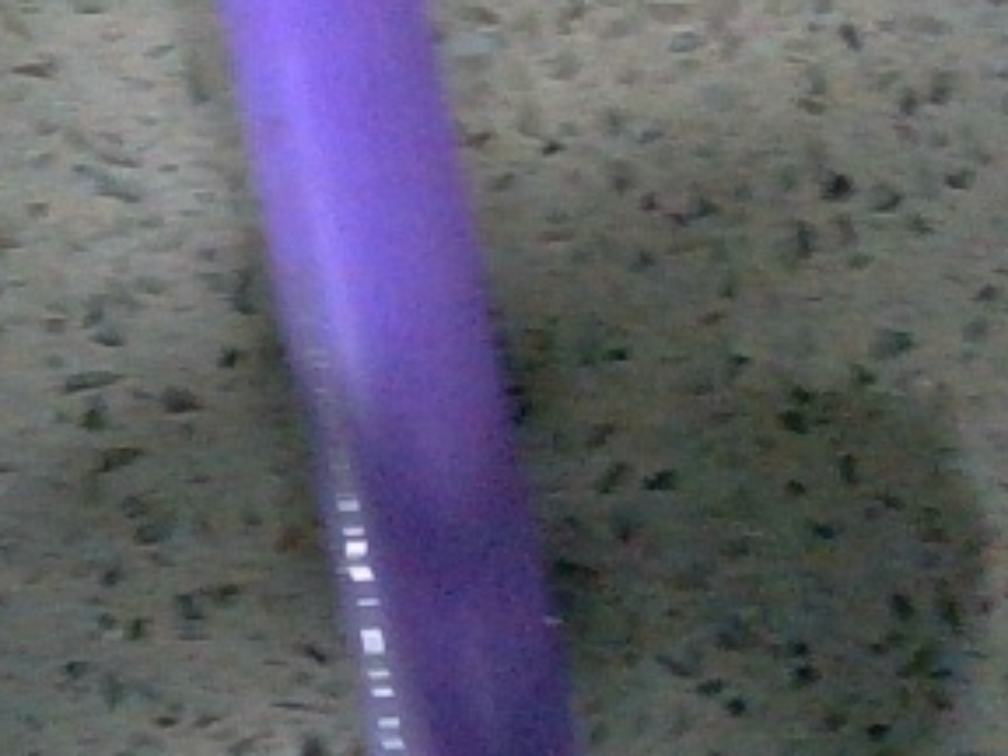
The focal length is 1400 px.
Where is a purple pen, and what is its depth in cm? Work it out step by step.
Location: (341, 96)
Edges: (322, 497), (514, 458)
Apparent size = √((514 − 322)² + (497 − 458)²) = 196 px
Physical size ≈ 1.4 cm
Depth = focal length × physical size / apparent size = 1400 × 1.4 / 196 = 10.0 cm
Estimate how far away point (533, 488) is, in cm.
10.7
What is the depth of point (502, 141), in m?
0.110
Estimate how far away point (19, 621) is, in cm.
10.6
